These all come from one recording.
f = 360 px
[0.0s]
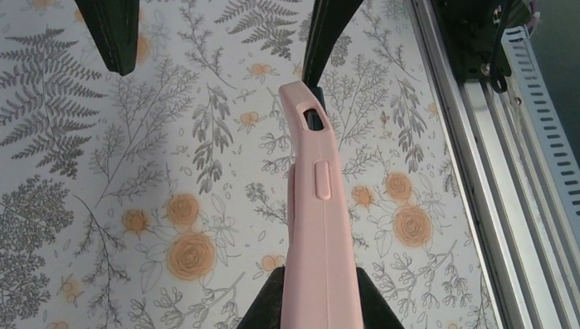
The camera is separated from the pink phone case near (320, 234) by 8.2 cm.
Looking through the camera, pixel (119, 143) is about 33.2 cm away.
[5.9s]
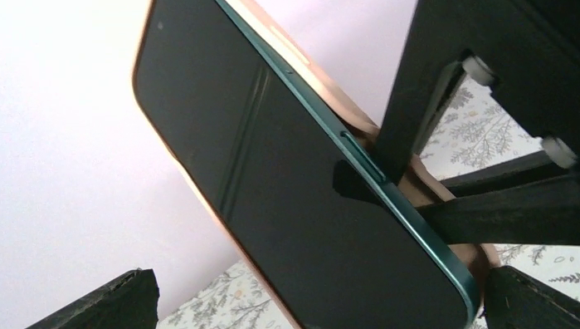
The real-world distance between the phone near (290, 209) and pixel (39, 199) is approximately 34.7 cm.
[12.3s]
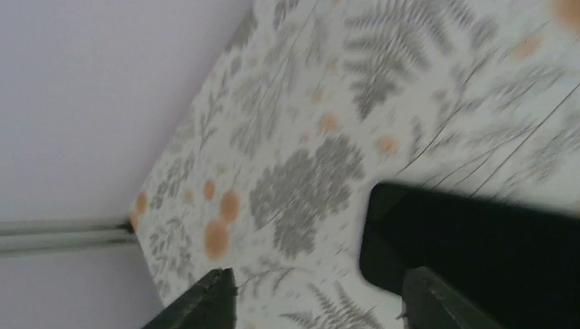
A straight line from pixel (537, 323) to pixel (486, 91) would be 14.0 cm long.
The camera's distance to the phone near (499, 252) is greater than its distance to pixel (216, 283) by 12.2 cm.
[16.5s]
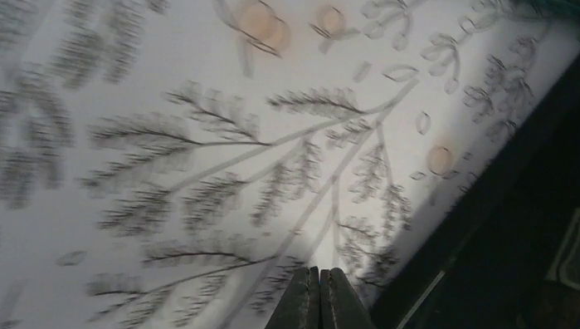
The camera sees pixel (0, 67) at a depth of 7.3 cm.
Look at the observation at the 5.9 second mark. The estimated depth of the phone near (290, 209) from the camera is 11.9 cm.
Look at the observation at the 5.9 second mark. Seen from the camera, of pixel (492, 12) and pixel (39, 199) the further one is pixel (39, 199).
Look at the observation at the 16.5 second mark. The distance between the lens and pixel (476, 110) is 11.4 cm.
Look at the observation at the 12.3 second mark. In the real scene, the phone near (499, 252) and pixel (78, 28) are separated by 37.0 cm, point to point.
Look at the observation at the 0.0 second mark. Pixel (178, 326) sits 29.0 cm from the camera.
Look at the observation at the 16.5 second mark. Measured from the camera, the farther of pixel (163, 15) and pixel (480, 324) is pixel (480, 324).
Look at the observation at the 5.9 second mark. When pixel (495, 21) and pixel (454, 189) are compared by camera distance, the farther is pixel (454, 189).
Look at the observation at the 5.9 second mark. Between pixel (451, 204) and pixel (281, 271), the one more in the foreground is pixel (451, 204).
